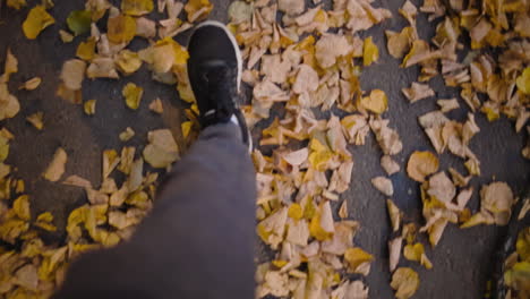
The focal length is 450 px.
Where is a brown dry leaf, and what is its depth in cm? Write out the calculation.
Pixel: (497, 201)
Edge pixels: (492, 182), (505, 224)
Apparent size = √((505 - 492)² + (224 - 182)²) = 44 px
Actual size ≈ 9.4 cm
Depth = focal length · actual size / apparent size = 450 · 9.4 / 44 = 96.1 cm
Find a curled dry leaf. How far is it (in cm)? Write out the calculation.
Pixel: (331, 49)
Edge pixels: (317, 59), (345, 39)
Apparent size = √((345 - 317)² + (59 - 39)²) = 34 px
Actual size ≈ 7.4 cm
Depth = focal length · actual size / apparent size = 450 · 7.4 / 34 = 97.9 cm
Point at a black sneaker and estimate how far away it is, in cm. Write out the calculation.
Pixel: (216, 75)
Edge pixels: (206, 22), (249, 147)
Apparent size = √((249 - 206)² + (147 - 22)²) = 132 px
Actual size ≈ 27.8 cm
Depth = focal length · actual size / apparent size = 450 · 27.8 / 132 = 94.8 cm
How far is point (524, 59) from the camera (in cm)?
95.0
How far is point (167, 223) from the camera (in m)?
0.593
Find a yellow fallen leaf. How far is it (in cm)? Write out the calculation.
Pixel: (56, 165)
Edge pixels: (49, 180), (63, 150)
Apparent size = √((63 - 49)² + (180 - 150)²) = 33 px
Actual size ≈ 7.2 cm
Depth = focal length · actual size / apparent size = 450 · 7.2 / 33 = 98.2 cm
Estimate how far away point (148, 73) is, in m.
0.959
